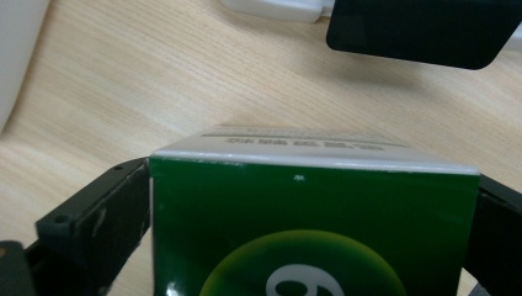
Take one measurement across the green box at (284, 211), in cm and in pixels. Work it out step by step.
True span ≈ 6.5 cm
Opposite edges: (153, 211), (473, 211)
Apparent span = 473 - 153 = 320 px
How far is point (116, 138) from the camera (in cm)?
13.8
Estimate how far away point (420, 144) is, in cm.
13.4
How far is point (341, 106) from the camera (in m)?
0.132
